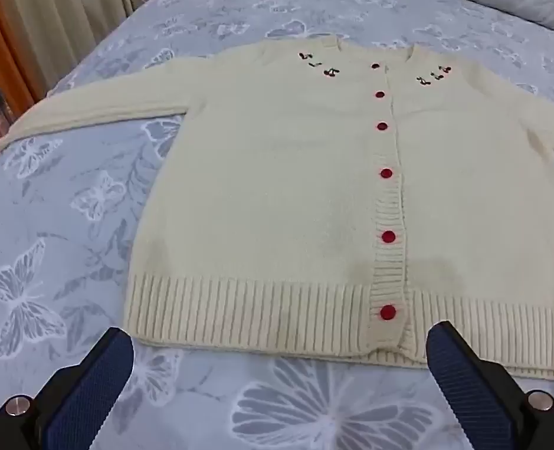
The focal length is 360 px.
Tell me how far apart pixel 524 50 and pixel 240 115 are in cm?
68.1

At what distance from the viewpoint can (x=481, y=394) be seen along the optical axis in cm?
7.2

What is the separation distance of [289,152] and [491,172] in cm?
23.8

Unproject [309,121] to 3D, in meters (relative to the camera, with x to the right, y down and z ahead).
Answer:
(0.040, -0.128, 0.438)

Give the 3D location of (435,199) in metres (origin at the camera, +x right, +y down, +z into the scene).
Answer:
(0.159, -0.025, 0.341)

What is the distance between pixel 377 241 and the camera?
0.318 metres

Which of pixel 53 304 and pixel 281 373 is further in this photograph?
pixel 53 304

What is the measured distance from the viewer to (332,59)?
54.2 centimetres

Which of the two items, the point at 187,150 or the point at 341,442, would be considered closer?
the point at 341,442

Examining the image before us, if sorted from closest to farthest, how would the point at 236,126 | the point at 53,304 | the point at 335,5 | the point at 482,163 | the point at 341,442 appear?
the point at 341,442 < the point at 53,304 < the point at 482,163 < the point at 236,126 < the point at 335,5

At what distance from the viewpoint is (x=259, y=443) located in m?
0.228

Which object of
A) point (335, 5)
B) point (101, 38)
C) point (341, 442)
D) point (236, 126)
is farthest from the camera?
point (101, 38)

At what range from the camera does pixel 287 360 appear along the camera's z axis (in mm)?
266

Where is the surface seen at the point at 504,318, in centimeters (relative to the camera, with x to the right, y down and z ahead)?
(19.5, 8.1, 26.1)

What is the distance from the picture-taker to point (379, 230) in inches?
12.74

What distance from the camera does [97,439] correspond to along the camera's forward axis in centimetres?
22.6

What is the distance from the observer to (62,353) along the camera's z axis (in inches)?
10.58

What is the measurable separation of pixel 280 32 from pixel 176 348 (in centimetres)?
59.2

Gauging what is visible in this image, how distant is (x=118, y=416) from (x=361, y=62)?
0.572 metres

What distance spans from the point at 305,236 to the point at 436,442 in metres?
0.213

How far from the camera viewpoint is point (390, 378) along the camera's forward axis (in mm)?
251

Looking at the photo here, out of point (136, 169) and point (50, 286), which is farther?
point (136, 169)

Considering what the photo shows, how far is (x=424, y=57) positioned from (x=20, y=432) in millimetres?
661
